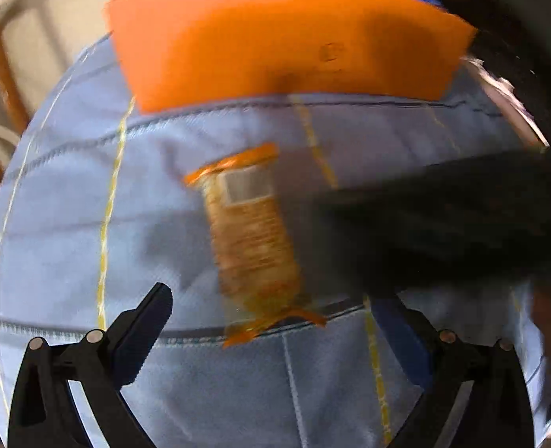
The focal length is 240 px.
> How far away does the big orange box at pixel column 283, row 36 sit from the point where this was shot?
The estimated depth of the big orange box at pixel column 283, row 36 from the camera is 13.7 centimetres.
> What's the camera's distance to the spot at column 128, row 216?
The estimated depth of the spot at column 128, row 216 from the camera is 12.8 centimetres.
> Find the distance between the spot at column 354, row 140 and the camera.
The spot at column 354, row 140 has a depth from the camera of 16.8 centimetres.
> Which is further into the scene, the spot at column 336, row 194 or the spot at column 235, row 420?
Between the spot at column 336, row 194 and the spot at column 235, row 420, the one lying at greater depth is the spot at column 336, row 194.
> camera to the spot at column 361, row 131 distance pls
The range from the camera to the spot at column 361, row 131 is 17.2 centimetres.
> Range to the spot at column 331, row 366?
As far as I can tell, the spot at column 331, row 366 is 10.9 centimetres from the camera.
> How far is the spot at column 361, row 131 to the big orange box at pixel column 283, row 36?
The distance from the spot at column 361, row 131 to the big orange box at pixel column 283, row 36 is 9.4 centimetres.
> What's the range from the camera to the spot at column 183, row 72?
The scene depth at the spot at column 183, row 72 is 14.9 centimetres.
